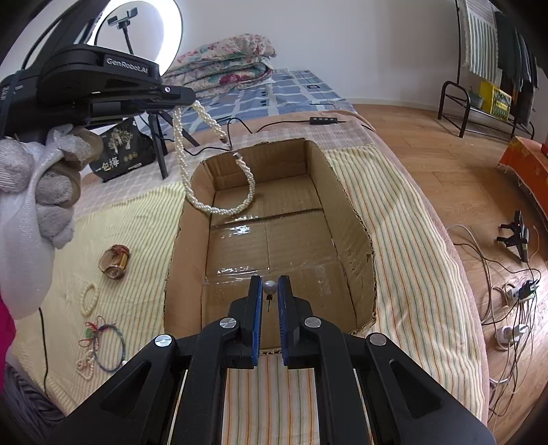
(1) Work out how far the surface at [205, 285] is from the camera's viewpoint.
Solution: About 0.224 metres from the camera.
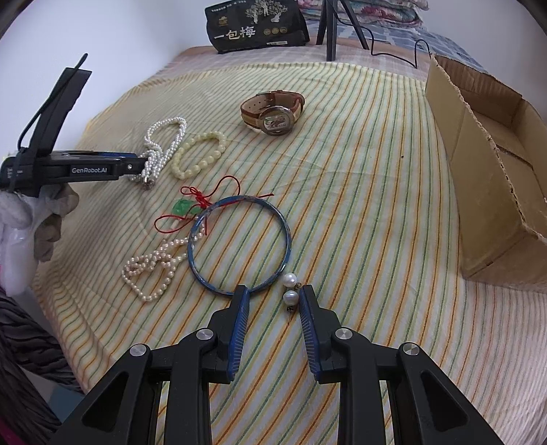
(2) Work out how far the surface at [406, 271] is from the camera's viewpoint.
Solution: About 0.112 metres from the camera.
